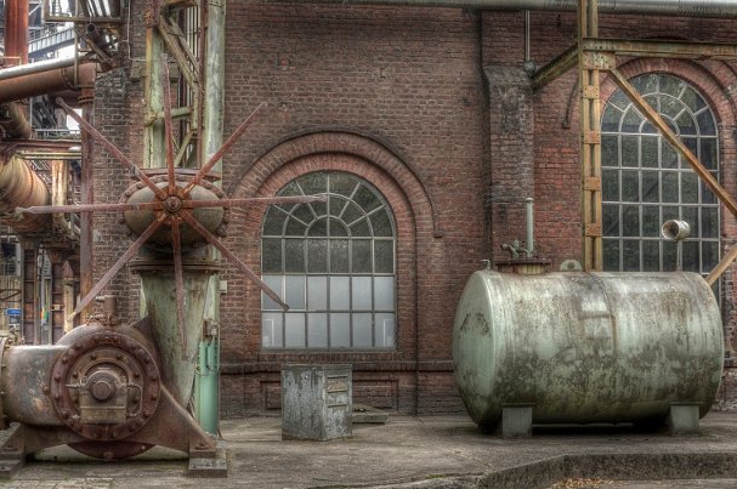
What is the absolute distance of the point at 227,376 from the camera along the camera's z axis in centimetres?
1143

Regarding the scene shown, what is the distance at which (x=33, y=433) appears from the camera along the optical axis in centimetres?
701

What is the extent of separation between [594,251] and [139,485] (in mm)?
5582

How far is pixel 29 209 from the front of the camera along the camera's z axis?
20.4ft

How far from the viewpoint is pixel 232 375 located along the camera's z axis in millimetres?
11444

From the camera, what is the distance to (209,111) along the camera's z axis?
10.1 meters

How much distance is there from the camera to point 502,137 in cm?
1200

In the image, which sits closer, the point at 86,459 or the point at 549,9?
the point at 86,459

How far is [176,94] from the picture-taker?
463 inches

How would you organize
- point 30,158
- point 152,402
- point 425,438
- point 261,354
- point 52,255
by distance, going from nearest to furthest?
point 152,402
point 425,438
point 261,354
point 30,158
point 52,255

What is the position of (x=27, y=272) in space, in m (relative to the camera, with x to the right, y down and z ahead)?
(-10.42, 0.85, 28.92)

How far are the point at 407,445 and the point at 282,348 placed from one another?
367 cm

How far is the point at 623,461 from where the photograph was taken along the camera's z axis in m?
8.16

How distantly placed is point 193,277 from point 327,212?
4.70m

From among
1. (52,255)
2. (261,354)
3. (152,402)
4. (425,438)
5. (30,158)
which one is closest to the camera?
(152,402)

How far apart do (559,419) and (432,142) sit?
434 centimetres

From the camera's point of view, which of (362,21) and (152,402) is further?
(362,21)

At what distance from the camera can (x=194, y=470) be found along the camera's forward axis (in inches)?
266

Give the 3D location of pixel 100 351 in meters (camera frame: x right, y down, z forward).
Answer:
(-1.96, 0.78, 6.94)

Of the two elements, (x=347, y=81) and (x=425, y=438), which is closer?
(x=425, y=438)

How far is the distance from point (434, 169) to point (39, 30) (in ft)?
105

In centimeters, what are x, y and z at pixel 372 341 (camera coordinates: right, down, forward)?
(4, 123, 1219)

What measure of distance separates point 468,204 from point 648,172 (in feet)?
8.53
